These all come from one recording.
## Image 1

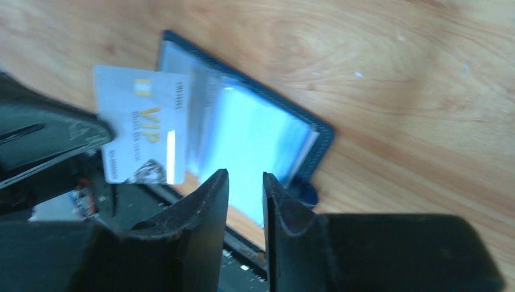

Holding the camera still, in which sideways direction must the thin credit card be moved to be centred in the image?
Right.
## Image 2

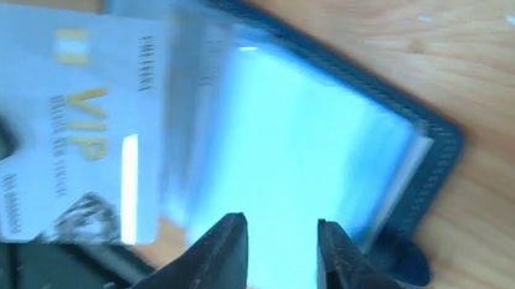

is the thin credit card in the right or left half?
Left.
